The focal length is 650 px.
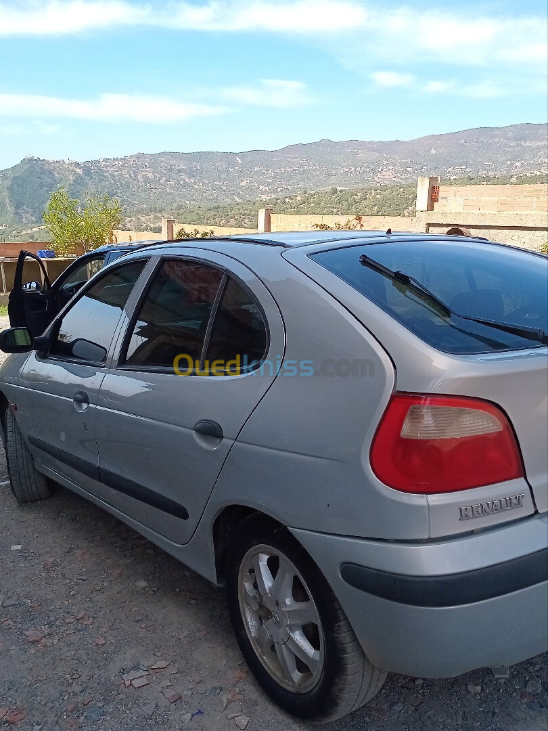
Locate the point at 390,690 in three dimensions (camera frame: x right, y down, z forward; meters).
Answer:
(0.43, 1.21, 2.41)

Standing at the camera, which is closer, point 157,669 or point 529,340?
point 529,340

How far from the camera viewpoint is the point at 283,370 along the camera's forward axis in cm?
212

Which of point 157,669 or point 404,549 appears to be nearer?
point 404,549

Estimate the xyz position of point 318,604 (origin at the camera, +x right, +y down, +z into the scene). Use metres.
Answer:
(0.14, 0.75, 2.02)

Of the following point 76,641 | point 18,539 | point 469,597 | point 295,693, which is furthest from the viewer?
point 18,539

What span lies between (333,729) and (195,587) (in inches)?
45.9

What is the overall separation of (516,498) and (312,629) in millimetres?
816

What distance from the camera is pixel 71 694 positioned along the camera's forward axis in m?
2.46

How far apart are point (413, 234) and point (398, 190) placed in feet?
191

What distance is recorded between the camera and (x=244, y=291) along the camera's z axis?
2.39 m

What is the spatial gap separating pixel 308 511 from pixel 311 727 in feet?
2.86

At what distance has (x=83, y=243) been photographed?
132ft

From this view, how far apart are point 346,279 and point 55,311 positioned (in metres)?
4.82

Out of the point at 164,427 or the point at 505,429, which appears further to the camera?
the point at 164,427

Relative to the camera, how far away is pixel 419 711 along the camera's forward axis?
2.30m

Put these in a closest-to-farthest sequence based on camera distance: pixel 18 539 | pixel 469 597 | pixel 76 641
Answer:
pixel 469 597 < pixel 76 641 < pixel 18 539

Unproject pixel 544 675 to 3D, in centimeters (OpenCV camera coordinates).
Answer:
(105, 120, 249)

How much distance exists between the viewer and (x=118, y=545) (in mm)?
3670

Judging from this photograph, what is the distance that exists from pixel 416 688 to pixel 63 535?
2.29 meters

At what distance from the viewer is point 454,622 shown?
5.75 ft

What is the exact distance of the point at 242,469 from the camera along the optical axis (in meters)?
2.17

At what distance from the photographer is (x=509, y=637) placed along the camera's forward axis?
1.81 m
